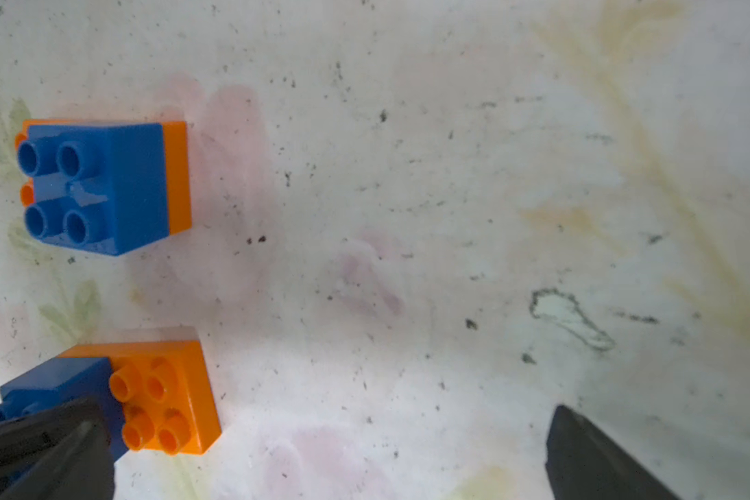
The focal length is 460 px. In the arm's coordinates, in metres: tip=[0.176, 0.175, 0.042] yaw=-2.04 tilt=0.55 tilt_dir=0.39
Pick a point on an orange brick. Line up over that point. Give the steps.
Orange brick: pixel (162, 381)
Where the gripper would land: (381, 368)
Offset right in the picture: about -0.066 m
Offset up in the picture: about -0.013 m
Picture right, in the arm's axes = (cos(yaw), sin(yaw)) = (cos(-2.04), sin(-2.04)) = (-0.452, -0.892)
Picture up, in the arm's axes = (-sin(yaw), cos(yaw)) = (0.892, -0.452)
Move = offset right * picture right + offset up * picture up = -0.066 * (-0.452, -0.892) + (-0.013) * (0.892, -0.452) = (0.018, 0.065) m
Target = tip + move = (0.176, 0.175) + (0.018, 0.065) = (0.194, 0.240) m
Length of the move = sqrt(0.018^2 + 0.065^2) = 0.067 m
Lined up already (within 0.02 m)? 0.067 >= 0.02, so no
